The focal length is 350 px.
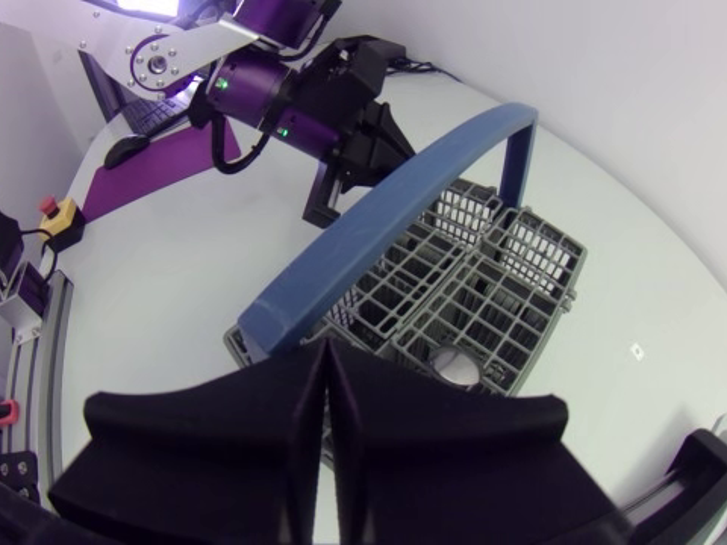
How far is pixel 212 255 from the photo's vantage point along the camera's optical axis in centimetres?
40.4

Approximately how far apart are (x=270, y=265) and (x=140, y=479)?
14.36 inches

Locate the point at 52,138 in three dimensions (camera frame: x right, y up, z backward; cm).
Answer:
(-202.3, 86.4, -143.0)

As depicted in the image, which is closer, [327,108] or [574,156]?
[327,108]

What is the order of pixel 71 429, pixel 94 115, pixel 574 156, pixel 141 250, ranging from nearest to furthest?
pixel 71 429
pixel 141 250
pixel 574 156
pixel 94 115

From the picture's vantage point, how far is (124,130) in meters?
0.753

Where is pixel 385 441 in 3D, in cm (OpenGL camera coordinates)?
(0.3, -2.1, -3.9)

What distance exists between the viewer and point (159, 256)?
0.408 metres

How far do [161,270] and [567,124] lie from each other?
726 millimetres

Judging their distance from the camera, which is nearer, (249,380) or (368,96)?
(249,380)

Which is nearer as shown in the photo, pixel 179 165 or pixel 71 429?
pixel 71 429

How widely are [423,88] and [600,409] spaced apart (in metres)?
0.731

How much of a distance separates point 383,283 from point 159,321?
0.941 feet

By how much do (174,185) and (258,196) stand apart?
184mm

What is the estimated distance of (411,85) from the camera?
0.734 metres

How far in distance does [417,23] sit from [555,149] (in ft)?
1.822

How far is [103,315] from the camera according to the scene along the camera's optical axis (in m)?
0.346

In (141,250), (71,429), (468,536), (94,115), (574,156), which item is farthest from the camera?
(94,115)

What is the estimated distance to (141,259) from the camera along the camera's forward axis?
1.334 feet

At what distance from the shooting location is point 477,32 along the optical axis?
60.7cm

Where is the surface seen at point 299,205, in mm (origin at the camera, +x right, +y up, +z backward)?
(-87, 91, -456)

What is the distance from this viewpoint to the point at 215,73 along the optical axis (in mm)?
207

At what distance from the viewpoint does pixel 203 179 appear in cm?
52.3
